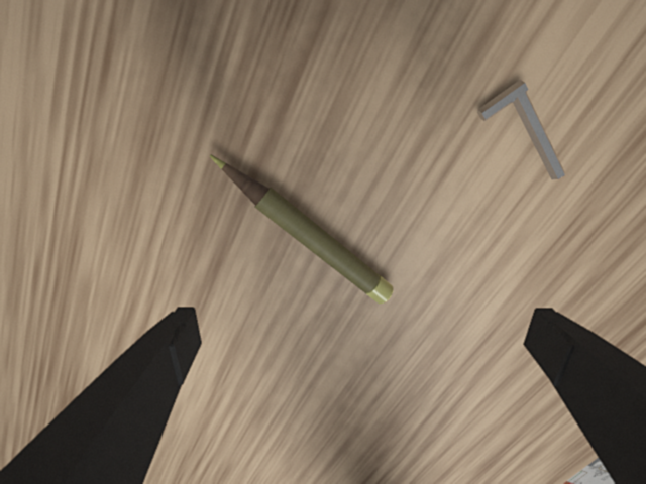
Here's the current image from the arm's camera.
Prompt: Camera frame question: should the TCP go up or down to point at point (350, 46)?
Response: up

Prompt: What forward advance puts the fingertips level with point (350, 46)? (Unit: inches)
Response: 3.5

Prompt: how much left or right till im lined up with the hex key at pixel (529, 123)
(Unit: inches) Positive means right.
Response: 3.3

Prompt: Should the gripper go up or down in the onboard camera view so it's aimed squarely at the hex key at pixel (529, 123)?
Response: up

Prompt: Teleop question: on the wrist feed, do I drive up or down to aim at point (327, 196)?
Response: up

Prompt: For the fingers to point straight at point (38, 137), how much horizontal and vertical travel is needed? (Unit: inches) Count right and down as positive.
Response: (-6.3, -1.8)

